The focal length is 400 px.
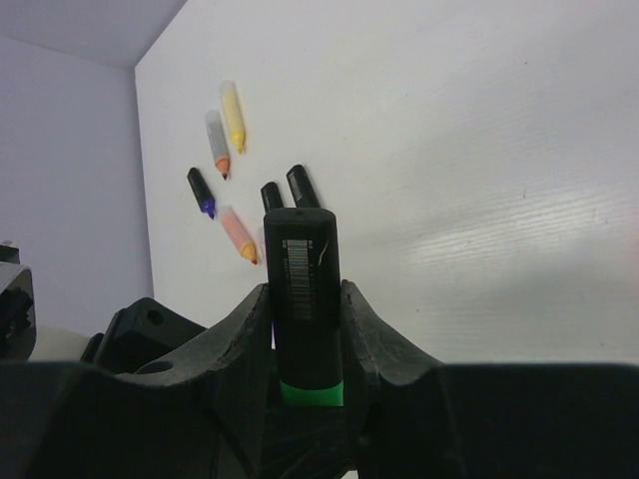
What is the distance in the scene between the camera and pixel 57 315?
0.627 metres

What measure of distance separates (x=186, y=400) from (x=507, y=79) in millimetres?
296

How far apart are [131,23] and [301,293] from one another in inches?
27.73

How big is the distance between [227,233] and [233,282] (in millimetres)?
68

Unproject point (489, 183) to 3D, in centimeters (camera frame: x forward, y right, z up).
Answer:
(28.2, 12.1, 4.2)

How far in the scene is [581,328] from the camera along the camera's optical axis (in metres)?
0.242

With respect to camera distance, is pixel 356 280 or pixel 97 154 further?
pixel 97 154

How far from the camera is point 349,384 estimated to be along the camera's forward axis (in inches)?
3.49

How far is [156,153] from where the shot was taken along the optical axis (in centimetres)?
69.7

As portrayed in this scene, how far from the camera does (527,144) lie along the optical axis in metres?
0.262

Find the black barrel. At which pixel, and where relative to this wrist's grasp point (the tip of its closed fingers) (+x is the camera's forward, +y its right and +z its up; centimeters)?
[303,289], offset (-1.2, -0.1, 0.3)

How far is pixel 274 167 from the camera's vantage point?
457mm

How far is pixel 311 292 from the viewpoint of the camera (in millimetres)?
137

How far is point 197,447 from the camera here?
0.059 meters

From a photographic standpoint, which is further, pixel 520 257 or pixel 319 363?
pixel 520 257

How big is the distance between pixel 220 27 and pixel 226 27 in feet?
0.059

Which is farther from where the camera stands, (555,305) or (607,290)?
(555,305)

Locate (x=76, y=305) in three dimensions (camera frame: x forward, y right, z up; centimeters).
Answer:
(64.9, -40.7, -10.6)
